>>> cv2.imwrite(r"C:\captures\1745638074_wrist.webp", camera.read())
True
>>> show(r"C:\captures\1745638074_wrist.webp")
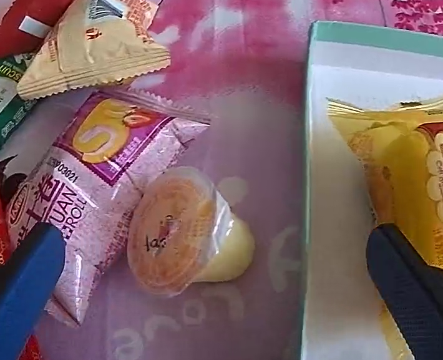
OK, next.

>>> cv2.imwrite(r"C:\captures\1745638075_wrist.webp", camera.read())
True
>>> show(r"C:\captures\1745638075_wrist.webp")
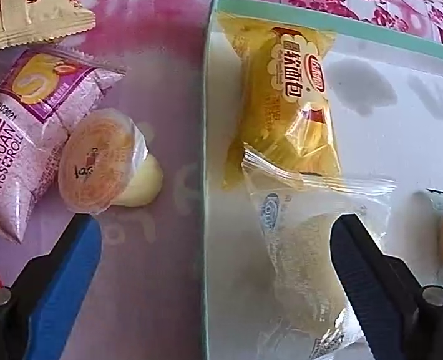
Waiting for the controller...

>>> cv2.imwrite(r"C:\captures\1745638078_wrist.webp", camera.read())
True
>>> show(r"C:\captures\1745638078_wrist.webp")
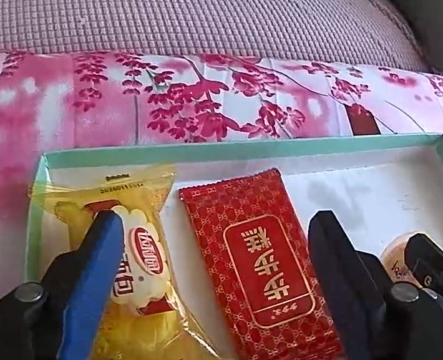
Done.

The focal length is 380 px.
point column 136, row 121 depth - 24.3 centimetres
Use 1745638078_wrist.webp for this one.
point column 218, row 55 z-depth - 31.4 centimetres
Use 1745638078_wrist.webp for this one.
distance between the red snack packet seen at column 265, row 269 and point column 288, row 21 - 27.0 centimetres
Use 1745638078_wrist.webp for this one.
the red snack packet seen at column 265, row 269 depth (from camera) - 19.5 centimetres
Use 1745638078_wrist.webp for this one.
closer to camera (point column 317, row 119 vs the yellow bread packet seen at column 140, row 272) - The yellow bread packet seen at column 140, row 272
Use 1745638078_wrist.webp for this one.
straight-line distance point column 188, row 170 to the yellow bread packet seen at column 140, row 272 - 8.8 centimetres
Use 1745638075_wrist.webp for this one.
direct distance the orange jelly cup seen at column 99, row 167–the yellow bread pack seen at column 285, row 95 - 8.8 centimetres
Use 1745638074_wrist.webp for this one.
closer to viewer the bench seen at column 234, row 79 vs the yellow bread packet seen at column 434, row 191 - The yellow bread packet
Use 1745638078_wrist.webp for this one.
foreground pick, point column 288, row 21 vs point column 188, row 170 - Point column 188, row 170
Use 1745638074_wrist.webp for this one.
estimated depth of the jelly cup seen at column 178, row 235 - 12.8 centimetres
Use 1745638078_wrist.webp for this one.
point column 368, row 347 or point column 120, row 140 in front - Point column 368, row 347
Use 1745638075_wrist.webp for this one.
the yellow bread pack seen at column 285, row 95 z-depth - 17.0 centimetres
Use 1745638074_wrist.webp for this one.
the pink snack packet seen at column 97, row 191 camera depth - 14.2 centimetres
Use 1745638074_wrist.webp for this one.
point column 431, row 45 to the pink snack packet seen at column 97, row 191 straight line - 18.6 centimetres
